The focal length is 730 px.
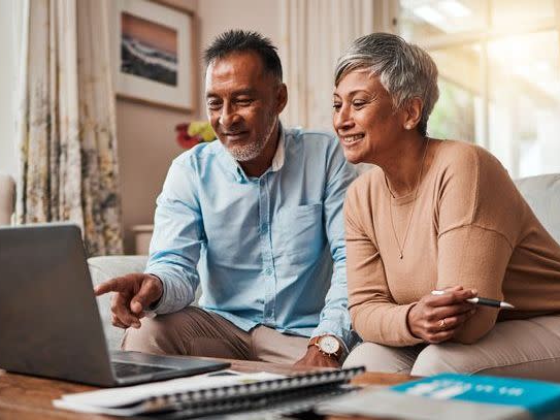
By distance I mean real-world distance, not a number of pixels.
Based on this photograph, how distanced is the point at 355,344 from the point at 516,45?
2509 millimetres

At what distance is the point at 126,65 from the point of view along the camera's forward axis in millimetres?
3764

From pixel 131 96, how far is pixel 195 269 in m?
2.15

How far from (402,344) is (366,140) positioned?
42 centimetres

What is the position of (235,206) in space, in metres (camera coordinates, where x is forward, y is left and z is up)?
(1.88, 0.11, 0.01)

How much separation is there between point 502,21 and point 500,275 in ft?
9.03

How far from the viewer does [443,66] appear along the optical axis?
3.89 metres

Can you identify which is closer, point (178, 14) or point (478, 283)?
point (478, 283)

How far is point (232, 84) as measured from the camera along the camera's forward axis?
1839mm

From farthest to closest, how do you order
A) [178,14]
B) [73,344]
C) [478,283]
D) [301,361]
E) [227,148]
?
[178,14] > [227,148] > [301,361] > [478,283] > [73,344]

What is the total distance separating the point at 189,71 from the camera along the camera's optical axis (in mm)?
4221

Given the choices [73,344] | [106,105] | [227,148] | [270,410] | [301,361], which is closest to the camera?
[270,410]

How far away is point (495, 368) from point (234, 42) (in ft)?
3.41

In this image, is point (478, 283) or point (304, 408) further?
point (478, 283)

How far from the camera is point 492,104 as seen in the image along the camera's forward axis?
3781mm

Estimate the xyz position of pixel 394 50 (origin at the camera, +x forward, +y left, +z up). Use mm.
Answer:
(1499, -233, 325)

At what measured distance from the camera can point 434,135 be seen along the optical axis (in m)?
3.88

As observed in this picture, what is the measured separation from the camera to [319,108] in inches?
152

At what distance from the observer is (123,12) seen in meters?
3.76

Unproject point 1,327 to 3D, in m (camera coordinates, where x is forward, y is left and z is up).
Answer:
(1.10, 0.42, -0.18)

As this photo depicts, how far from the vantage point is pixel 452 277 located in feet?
4.23

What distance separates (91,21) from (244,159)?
1933 millimetres

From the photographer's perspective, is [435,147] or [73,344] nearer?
[73,344]
